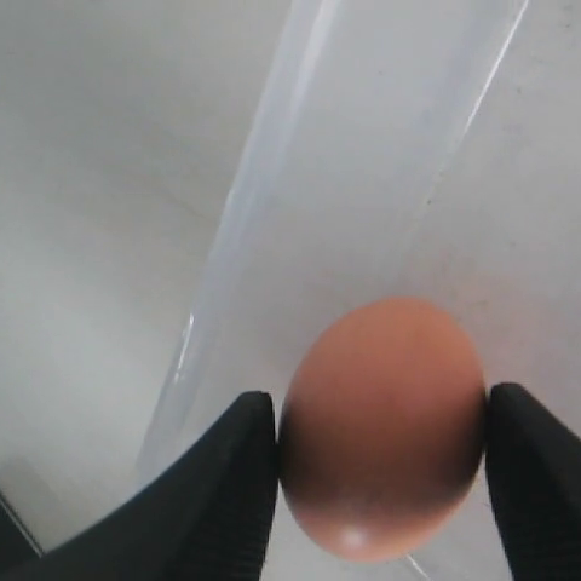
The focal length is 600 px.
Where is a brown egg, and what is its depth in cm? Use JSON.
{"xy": [383, 423], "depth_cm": 10.5}
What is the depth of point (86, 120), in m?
0.213
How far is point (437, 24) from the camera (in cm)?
14.0
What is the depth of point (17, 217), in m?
0.245
